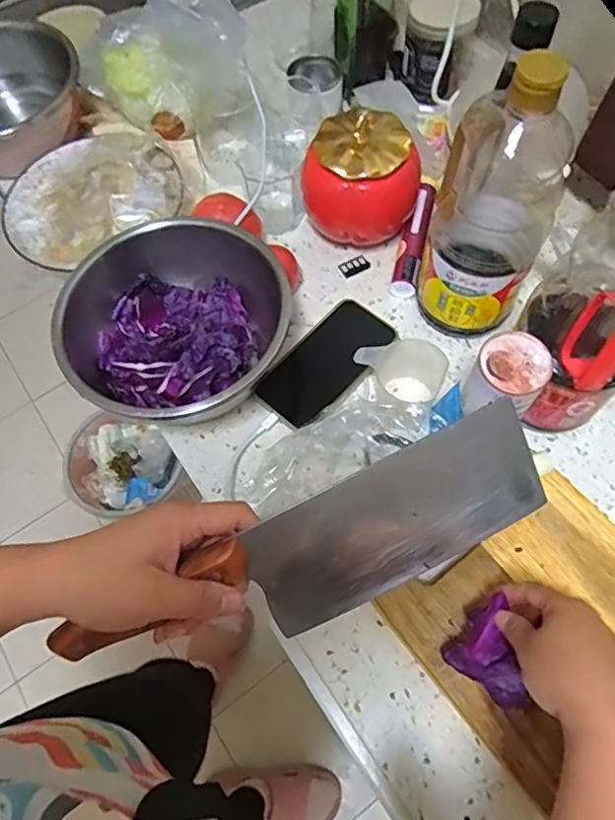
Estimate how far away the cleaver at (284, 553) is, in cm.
34.3
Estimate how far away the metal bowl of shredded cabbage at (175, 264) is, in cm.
54.5
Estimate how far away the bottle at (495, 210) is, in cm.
47.1
